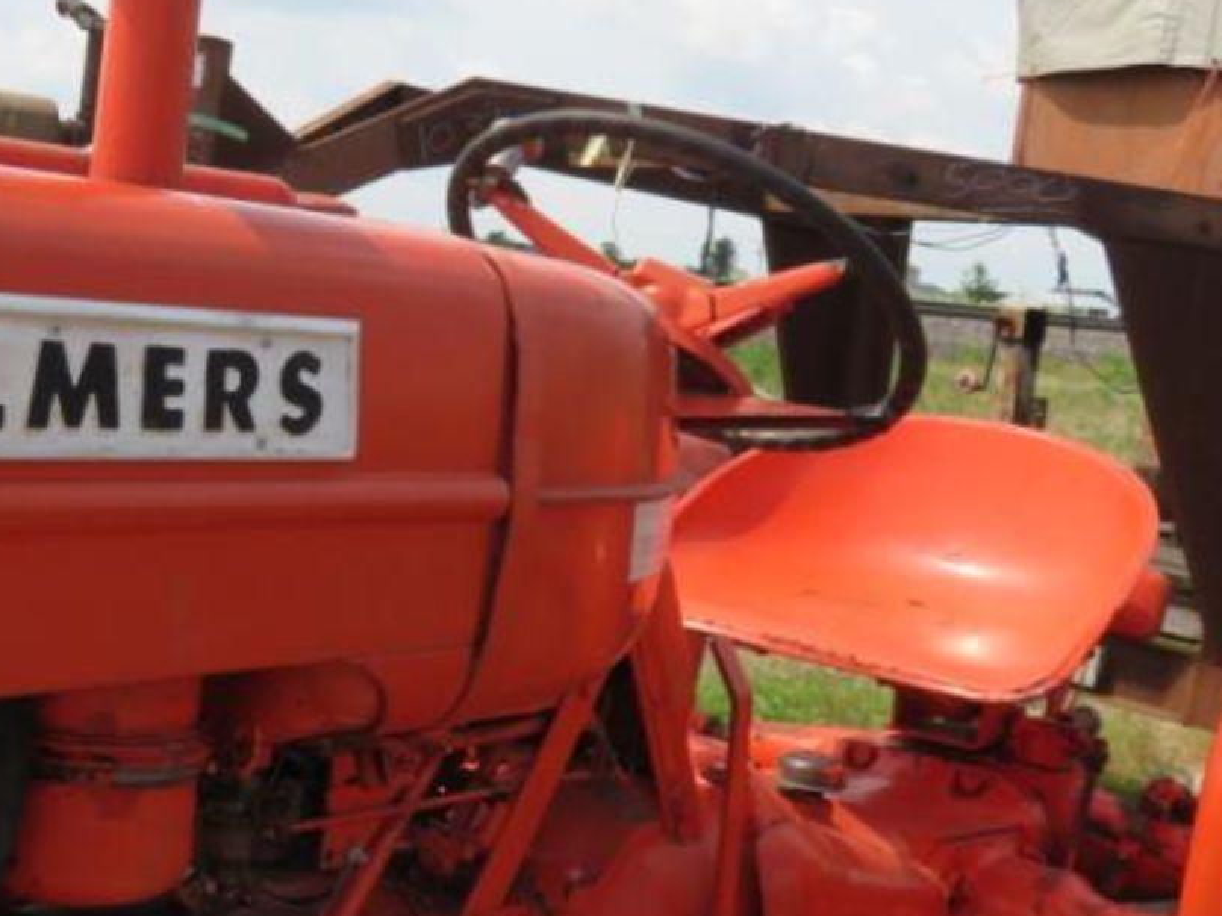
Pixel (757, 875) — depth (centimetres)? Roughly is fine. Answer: 244 centimetres
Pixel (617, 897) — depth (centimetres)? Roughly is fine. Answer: 231 centimetres
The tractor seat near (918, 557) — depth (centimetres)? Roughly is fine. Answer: 303 centimetres
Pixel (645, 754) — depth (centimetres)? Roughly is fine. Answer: 240 centimetres
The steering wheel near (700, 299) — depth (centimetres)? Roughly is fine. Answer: 237 centimetres
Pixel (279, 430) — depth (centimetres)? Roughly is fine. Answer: 174 centimetres
